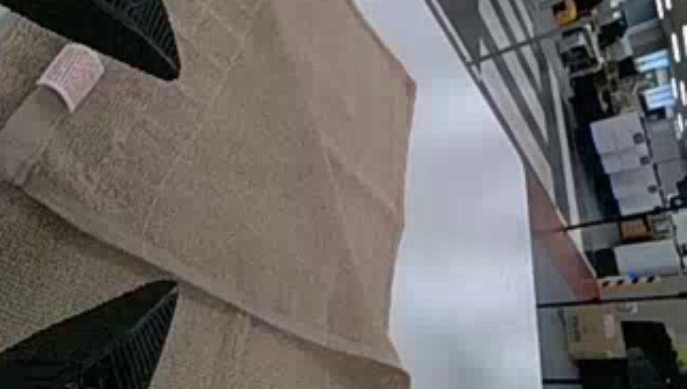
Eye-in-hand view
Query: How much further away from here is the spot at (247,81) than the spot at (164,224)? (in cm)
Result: 7.4
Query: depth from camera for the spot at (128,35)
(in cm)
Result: 15.5
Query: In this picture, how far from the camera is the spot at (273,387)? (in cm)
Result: 29.1
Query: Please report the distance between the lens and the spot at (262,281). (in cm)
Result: 30.0
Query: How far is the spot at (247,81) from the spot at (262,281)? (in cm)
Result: 13.9
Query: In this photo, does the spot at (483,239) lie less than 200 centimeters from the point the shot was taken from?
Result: yes
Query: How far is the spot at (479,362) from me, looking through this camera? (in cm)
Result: 56.4
